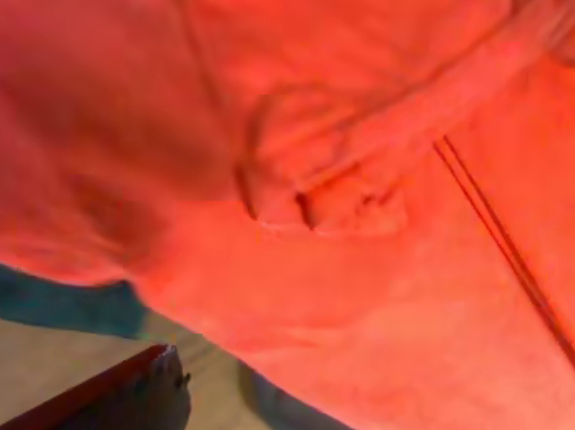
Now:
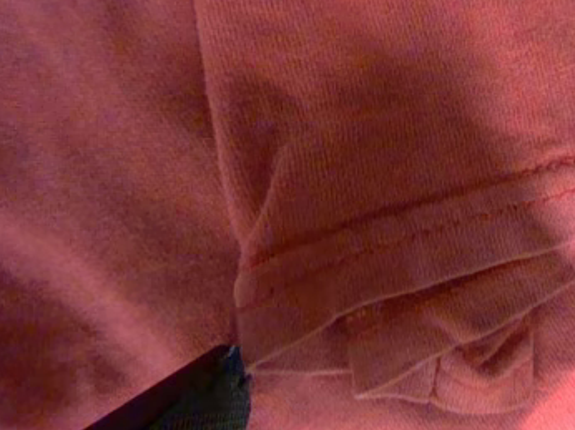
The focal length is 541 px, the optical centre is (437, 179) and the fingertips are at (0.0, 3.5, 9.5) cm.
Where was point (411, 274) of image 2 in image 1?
[336, 164]
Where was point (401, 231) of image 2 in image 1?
[326, 144]
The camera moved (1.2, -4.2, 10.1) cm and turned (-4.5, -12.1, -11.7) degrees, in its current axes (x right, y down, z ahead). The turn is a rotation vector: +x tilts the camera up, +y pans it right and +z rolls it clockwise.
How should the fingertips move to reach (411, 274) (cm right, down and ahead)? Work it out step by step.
In image 1: (336, 164)
Lens distortion: small
Corrected for the turn = (336, 164) rotated by (4.5, 12.1, 11.7) degrees = (460, 114)
Parallax in y = 114 − 274 = -160 px
Pixels from centre = 114 − 179 = -65 px
Depth = (focal length × move down − pixels from centre × move ahead) / parallax = (541 × (-4.2) − (-65) × 10.1) / (-160) = (-2272.2 − (-656.5)) / (-160) = -1615.7 / (-160) = 10.1 cm
Right of the camera = (x − centre x) × depth / focal length = (411 − 437) × 10.1 / 541 = -0.5 cm
Down from the camera = (y − centre y) × depth / focal length = (274 − 179) × 10.1 / 541 = 1.8 cm
From the fingertips = (right, down, depth) − fingertips = (-0.5, 1.8, 10.1) − (0.0, 3.5, 9.5) = (-0.5, -1.7, 0.6) cm
Between the fingers? maybe
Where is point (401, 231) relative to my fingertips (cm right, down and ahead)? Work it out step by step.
In image 1: (326, 144)
Lens distortion: small
Corrected for the turn = (326, 144) rotated by (4.5, 12.1, 11.7) degrees = (454, 92)
Parallax in y = 92 − 231 = -139 px
Pixels from centre = 92 − 179 = -87 px
Depth = (focal length × move down − pixels from centre × move ahead) / parallax = (541 × (-4.2) − (-87) × 10.1) / (-139) = (-2272.2 − (-878.7)) / (-139) = -1393.5 / (-139) = 10.0 cm
Right of the camera = (x − centre x) × depth / focal length = (401 − 437) × 10.0 / 541 = -0.7 cm
Down from the camera = (y − centre y) × depth / focal length = (231 − 179) × 10.0 / 541 = 1.0 cm
From the fingertips = (right, down, depth) − fingertips = (-0.7, 1.0, 10.0) − (0.0, 3.5, 9.5) = (-0.7, -2.5, 0.5) cm
Between the fingers? no
